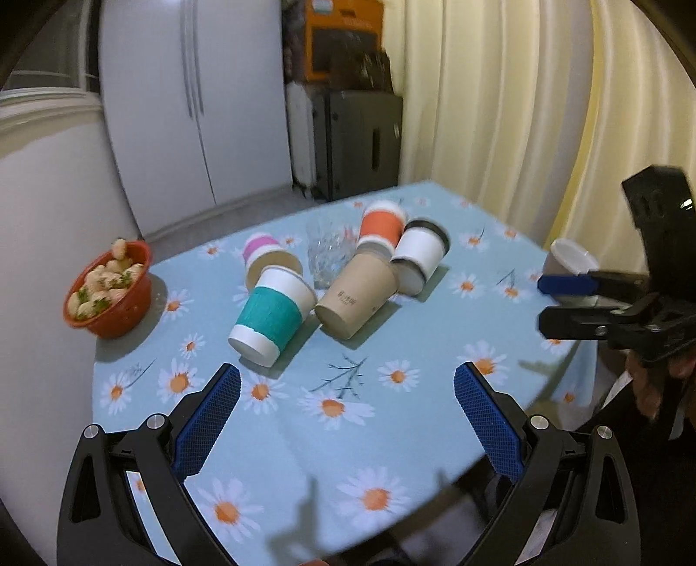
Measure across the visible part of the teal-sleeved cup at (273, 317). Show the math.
Actual span ~ 5.9 cm
Endpoints: (248, 299), (295, 332)
Span in the image = sqrt((295 - 248)**2 + (332 - 299)**2) = 57 px
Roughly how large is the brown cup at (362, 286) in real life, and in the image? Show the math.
Actual span ~ 10.1 cm
Endpoints: (324, 325), (387, 261)
Span in the image = sqrt((387 - 324)**2 + (325 - 261)**2) = 90 px
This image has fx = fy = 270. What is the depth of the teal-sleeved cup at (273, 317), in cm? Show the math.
Distance from the camera = focal length * actual span / span in the image = 270 * 5.9 / 57 = 27.9 cm
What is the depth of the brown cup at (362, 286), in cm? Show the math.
Distance from the camera = focal length * actual span / span in the image = 270 * 10.1 / 90 = 30.3 cm
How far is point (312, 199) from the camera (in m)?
1.532
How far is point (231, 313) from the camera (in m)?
0.331
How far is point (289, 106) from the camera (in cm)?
124.9
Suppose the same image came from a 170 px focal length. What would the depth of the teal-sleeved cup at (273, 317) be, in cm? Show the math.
Distance from the camera = focal length * actual span / span in the image = 170 * 5.9 / 57 = 17.6 cm
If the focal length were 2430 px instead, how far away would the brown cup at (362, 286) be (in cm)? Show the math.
Distance from the camera = focal length * actual span / span in the image = 2430 * 10.1 / 90 = 272.7 cm
